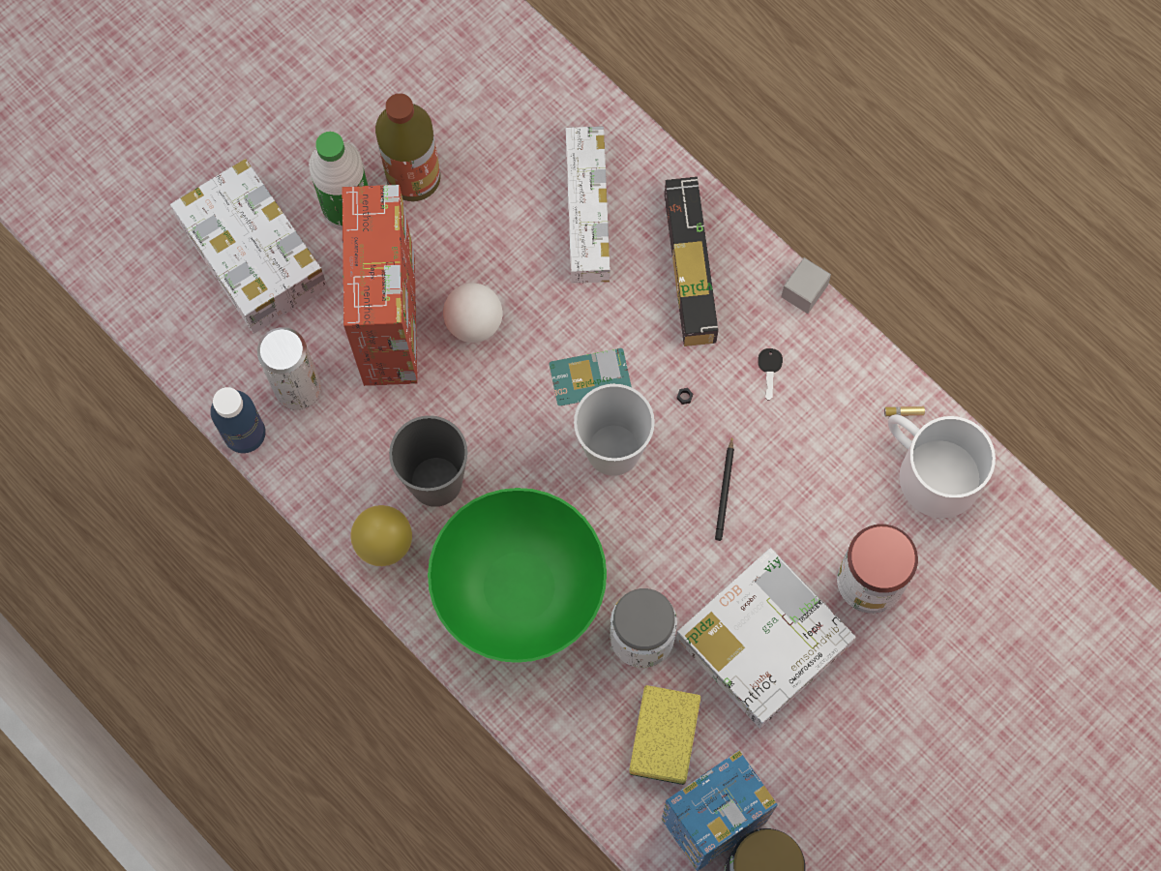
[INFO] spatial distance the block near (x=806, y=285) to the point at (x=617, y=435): 0.9 feet
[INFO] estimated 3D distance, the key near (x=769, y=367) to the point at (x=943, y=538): 0.9 feet
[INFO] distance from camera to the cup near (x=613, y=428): 7.8 feet
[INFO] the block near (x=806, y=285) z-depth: 7.8 feet
